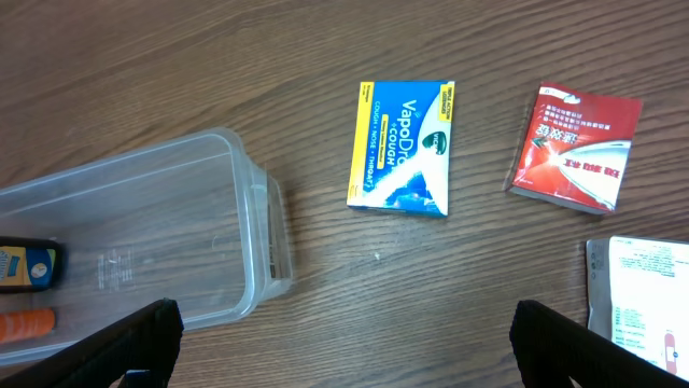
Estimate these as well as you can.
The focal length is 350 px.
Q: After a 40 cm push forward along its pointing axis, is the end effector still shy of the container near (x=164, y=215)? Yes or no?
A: no
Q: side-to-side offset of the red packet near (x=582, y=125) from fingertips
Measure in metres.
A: 0.180 m right
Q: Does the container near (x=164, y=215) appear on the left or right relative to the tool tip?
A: left
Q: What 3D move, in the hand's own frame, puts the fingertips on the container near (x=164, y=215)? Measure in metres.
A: 0.184 m left / 0.098 m down / 0.243 m forward
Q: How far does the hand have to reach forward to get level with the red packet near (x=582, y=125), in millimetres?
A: about 186 mm
